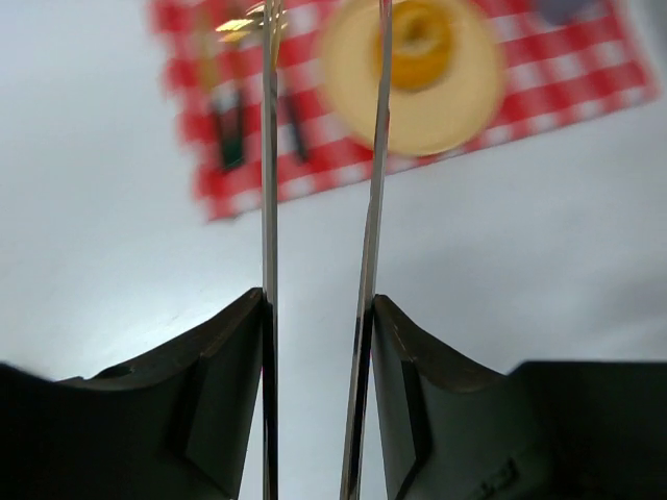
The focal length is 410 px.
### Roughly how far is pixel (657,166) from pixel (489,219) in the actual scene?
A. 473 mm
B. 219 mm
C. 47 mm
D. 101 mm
B

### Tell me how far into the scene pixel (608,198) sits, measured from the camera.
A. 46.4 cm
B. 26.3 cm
A

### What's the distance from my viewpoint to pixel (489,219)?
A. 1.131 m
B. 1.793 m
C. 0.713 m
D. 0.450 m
D

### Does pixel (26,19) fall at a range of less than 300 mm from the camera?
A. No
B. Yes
A

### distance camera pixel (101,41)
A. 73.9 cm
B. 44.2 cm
B

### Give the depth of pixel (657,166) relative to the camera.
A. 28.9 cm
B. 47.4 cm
B

